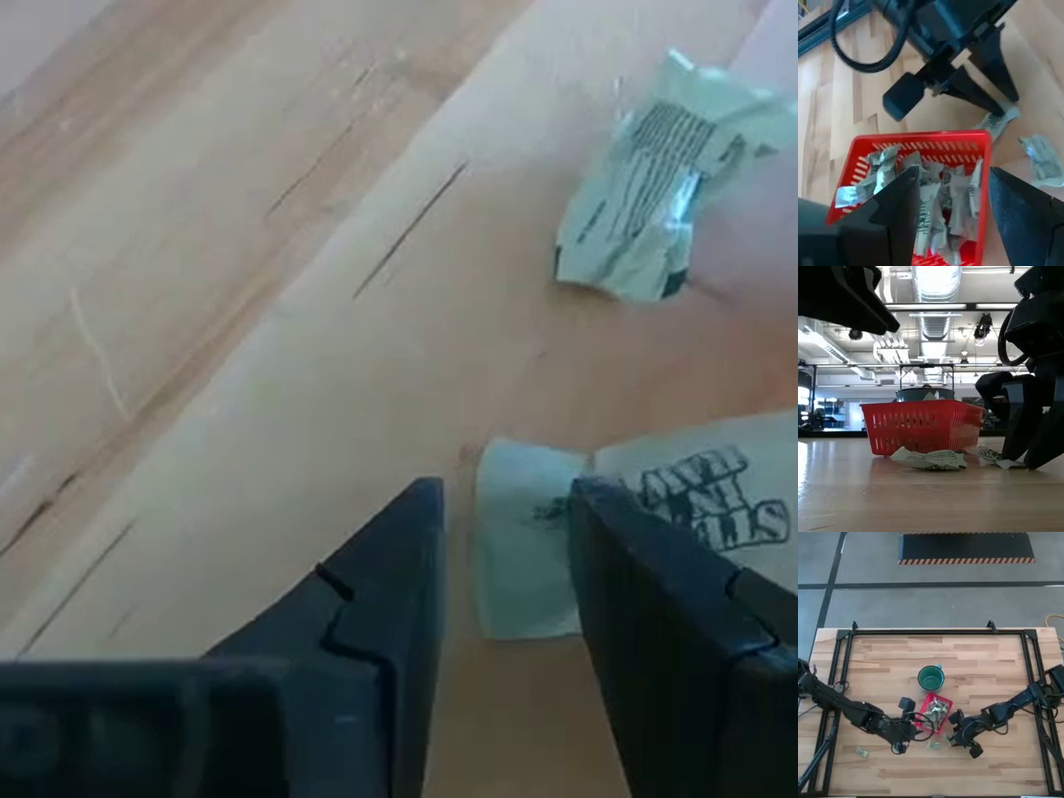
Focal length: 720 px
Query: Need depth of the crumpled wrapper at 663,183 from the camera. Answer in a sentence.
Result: The estimated depth of the crumpled wrapper at 663,183 from the camera is 4.9 inches.
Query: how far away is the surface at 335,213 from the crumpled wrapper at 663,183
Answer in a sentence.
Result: From the crumpled wrapper at 663,183 to the surface at 335,213 it is 2.3 inches.
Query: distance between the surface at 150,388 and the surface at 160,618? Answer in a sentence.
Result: The real-world distance between the surface at 150,388 and the surface at 160,618 is approximately 1.4 inches.
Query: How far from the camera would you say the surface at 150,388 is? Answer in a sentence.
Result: Judging by eye, the surface at 150,388 is 4.6 inches from the camera.
